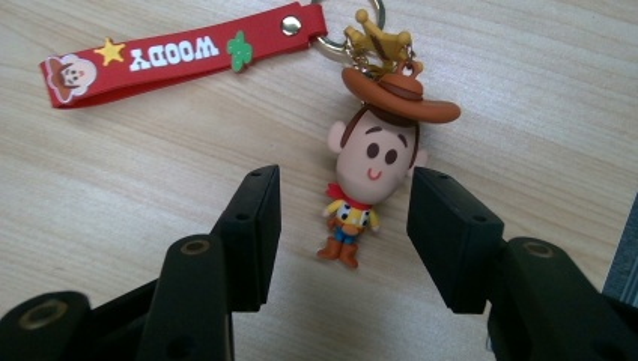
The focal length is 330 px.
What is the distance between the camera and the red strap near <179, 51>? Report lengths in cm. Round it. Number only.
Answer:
12
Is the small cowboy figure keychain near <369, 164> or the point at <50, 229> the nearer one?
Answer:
small cowboy figure keychain near <369, 164>
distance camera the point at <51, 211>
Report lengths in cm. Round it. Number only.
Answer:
14
